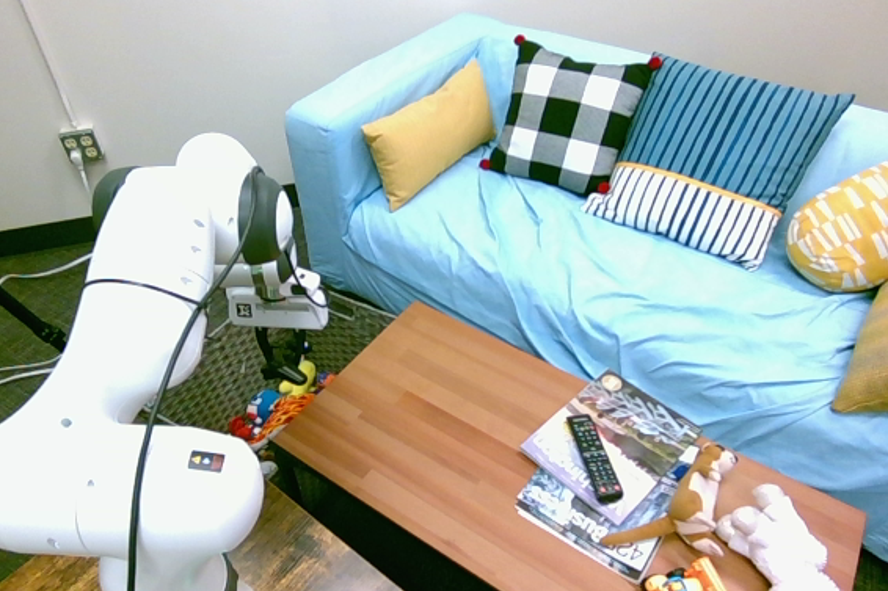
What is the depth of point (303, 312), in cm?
122.1
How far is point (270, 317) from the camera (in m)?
1.237
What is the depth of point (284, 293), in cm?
118.3
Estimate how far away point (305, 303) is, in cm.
121.3
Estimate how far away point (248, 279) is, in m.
1.069
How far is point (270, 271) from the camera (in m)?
1.061
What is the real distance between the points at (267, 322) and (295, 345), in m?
0.076
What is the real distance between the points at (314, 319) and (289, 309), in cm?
5.3
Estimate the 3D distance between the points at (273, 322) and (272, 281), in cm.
17.9
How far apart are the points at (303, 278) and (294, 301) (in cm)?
5.1
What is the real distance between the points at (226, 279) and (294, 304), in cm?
18.2
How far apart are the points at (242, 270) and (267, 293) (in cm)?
13.1
